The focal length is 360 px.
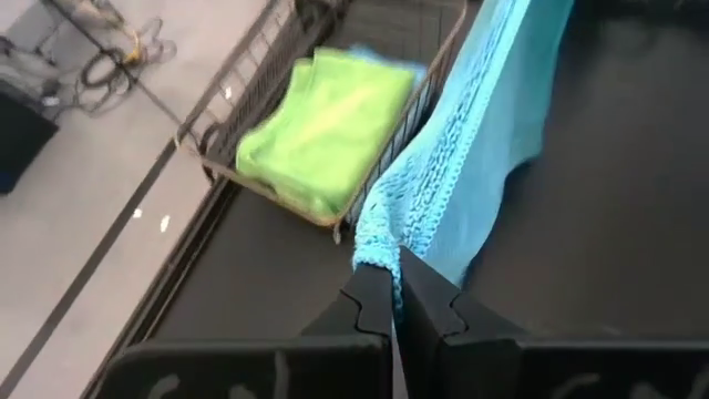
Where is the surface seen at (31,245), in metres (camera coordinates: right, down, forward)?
(-1.596, 0.209, 1.736)

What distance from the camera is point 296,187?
0.41 m

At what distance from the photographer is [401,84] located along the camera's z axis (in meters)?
0.41

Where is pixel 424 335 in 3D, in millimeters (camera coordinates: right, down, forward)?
(13, 25, 69)

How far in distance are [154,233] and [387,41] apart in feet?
4.88

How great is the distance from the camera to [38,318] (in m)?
1.56

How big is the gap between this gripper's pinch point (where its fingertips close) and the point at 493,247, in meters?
0.29

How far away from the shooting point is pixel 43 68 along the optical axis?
6.912 feet

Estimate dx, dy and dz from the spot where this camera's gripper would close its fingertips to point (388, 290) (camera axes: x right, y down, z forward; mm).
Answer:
(-4, -1, -34)

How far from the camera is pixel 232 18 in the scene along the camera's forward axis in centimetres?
208.0

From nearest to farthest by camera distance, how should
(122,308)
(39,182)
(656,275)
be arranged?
(656,275) → (122,308) → (39,182)

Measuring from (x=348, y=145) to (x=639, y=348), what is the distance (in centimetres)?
36.9

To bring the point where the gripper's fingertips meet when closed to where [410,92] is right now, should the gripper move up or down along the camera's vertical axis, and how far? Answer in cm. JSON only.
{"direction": "up", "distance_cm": 14.6}

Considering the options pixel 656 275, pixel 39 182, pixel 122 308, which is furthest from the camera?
pixel 39 182

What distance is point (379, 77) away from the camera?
41.4 cm

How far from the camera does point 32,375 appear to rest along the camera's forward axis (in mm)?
1449

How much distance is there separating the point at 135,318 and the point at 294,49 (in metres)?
0.42

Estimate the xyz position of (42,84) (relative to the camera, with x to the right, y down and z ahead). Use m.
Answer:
(-1.877, -0.704, 2.114)

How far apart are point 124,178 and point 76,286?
0.54m

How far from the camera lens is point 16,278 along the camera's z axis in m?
1.67

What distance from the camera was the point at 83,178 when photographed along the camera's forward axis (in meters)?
1.84

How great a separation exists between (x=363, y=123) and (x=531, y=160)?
0.19m

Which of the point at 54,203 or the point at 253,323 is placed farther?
the point at 54,203

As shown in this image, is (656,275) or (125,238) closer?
(656,275)

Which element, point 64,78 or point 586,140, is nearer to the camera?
point 586,140

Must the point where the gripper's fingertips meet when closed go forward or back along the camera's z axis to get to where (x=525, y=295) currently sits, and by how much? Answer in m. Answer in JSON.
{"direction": "forward", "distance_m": 0.238}

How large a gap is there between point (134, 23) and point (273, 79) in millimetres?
2378
